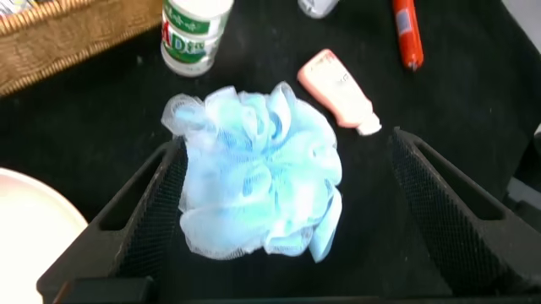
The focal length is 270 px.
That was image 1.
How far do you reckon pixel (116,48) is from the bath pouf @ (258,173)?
19.3 cm
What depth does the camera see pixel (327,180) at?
20.0 cm
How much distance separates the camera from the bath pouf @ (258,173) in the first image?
17.7 cm
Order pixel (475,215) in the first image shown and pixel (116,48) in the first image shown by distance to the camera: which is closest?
pixel (475,215) in the first image shown
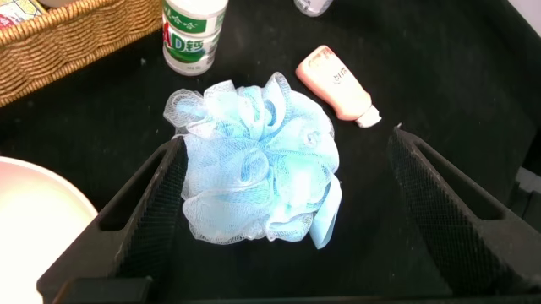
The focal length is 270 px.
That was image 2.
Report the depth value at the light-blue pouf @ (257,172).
18.2 cm
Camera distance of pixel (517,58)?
52.0 cm
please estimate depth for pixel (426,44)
43.9 cm
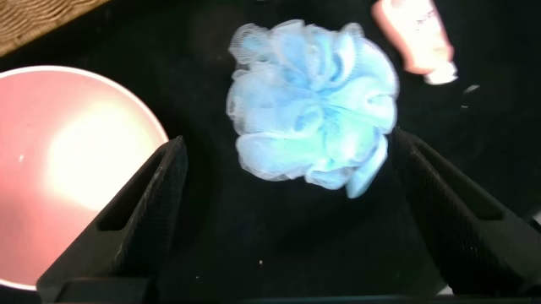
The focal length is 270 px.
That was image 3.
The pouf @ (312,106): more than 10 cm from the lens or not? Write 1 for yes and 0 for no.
1
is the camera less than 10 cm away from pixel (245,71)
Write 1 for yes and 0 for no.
0
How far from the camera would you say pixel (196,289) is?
26.4 cm
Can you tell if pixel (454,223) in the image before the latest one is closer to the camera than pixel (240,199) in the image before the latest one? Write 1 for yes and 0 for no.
1
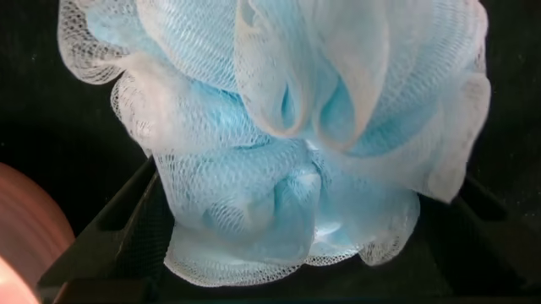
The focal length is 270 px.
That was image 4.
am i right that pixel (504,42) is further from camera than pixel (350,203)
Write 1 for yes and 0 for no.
1
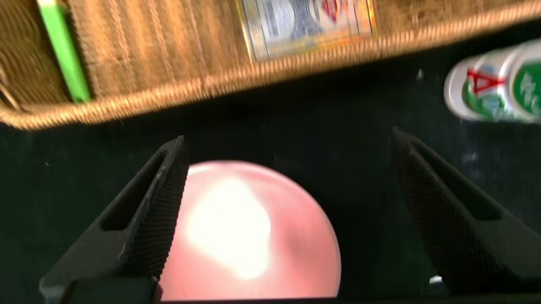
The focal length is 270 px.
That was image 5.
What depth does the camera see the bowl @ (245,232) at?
24.4 cm
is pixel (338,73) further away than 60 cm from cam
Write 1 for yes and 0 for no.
0
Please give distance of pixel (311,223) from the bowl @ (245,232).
7.1 cm
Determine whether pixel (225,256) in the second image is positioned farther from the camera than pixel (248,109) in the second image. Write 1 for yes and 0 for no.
1
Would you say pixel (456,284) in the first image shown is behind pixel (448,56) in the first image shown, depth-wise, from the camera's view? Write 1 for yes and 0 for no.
0
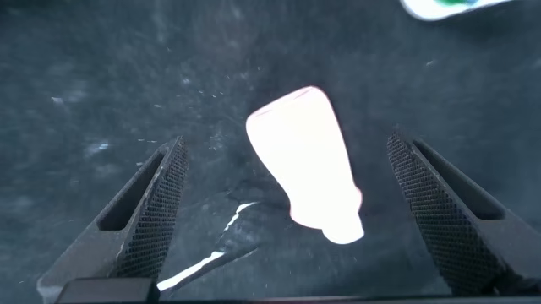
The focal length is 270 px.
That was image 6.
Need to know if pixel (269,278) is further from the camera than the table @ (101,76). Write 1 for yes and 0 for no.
1
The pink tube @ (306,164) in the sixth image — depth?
17.2 cm
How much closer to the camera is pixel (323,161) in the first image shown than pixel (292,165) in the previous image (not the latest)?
4.7 cm
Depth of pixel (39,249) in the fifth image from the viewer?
24.0 cm
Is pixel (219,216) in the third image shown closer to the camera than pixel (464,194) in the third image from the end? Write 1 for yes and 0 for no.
0
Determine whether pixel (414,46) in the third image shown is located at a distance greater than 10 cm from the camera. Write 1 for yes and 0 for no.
1
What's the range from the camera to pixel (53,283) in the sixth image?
6.0 cm
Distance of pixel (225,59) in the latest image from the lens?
17.2 cm
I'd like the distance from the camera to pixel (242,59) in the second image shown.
31.5 cm
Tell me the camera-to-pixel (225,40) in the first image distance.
30.3 cm
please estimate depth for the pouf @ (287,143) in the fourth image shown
8.2 cm
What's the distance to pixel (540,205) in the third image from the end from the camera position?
20.9 cm
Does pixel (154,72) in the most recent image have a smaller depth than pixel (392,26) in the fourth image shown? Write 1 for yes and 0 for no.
0
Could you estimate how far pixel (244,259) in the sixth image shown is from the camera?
21.2 cm
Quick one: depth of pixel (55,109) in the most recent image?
16.2 cm
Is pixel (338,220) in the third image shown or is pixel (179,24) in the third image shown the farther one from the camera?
pixel (338,220) in the third image shown
